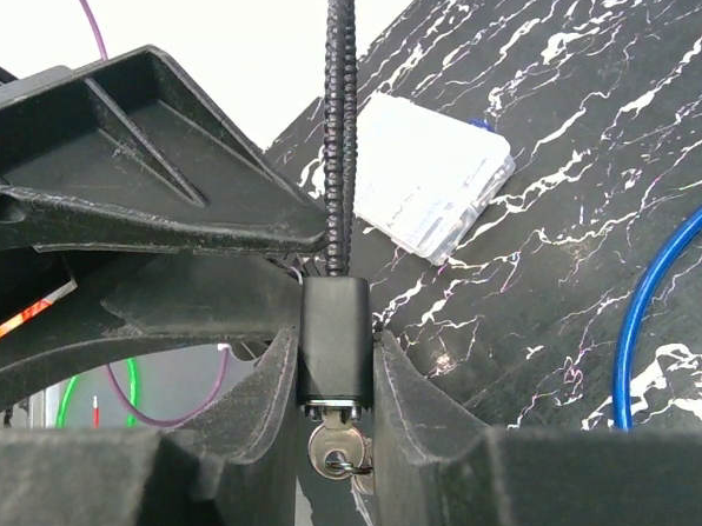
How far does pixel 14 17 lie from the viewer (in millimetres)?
589

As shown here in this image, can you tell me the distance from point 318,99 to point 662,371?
0.569m

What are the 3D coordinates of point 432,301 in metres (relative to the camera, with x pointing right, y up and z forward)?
(0.079, -0.038, 0.494)

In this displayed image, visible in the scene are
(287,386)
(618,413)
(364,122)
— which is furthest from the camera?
(364,122)

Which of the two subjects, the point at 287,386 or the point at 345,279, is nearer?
the point at 287,386

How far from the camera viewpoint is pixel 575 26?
0.537 m

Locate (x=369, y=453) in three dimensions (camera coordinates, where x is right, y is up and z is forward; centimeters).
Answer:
(0.4, -4.5, 12.0)

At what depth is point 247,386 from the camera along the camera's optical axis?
0.320 feet

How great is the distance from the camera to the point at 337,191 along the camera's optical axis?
13.8 centimetres

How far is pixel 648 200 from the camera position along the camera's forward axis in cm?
41.7

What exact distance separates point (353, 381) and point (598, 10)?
22.02 inches

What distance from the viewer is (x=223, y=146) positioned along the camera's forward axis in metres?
0.151

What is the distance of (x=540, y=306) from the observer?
431 millimetres

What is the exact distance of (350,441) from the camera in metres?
0.120

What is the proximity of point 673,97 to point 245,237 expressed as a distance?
457 millimetres

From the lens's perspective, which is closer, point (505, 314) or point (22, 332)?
point (22, 332)

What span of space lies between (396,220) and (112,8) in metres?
0.446

